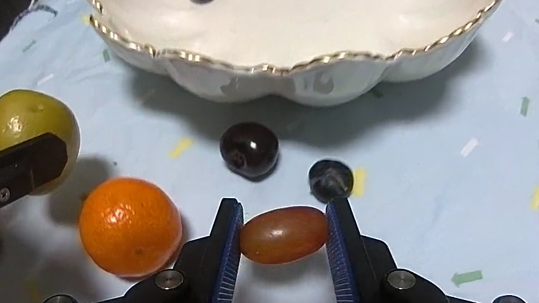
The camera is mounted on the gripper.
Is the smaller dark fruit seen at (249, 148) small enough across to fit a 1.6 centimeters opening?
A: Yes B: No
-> B
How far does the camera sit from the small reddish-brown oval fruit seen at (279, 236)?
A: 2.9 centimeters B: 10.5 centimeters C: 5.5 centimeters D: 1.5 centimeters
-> B
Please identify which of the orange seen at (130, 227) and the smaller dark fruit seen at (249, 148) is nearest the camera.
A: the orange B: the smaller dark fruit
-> A
